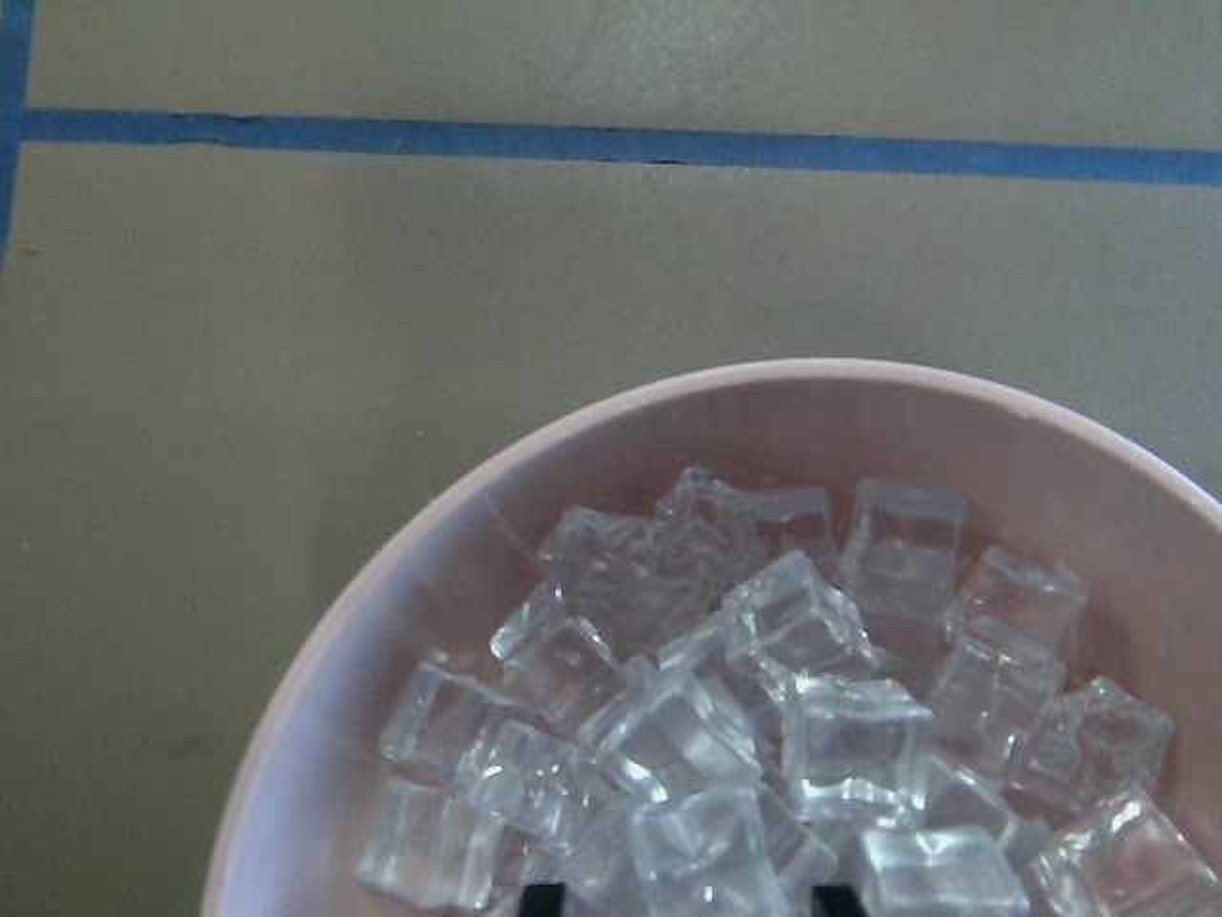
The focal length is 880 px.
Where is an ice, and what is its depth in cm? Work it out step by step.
Pixel: (1096, 744)
Opposite edges: (1059, 807), (1127, 696)
Size in the image = √((1127 − 1059)² + (807 − 696)²) = 130 px
Actual size ≈ 2.9 cm
Depth = focal length × actual size ÷ size in the image = 880 × 2.9 ÷ 130 = 19.6 cm
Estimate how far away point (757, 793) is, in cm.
16.7
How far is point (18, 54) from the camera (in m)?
0.258
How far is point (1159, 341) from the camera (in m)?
0.252
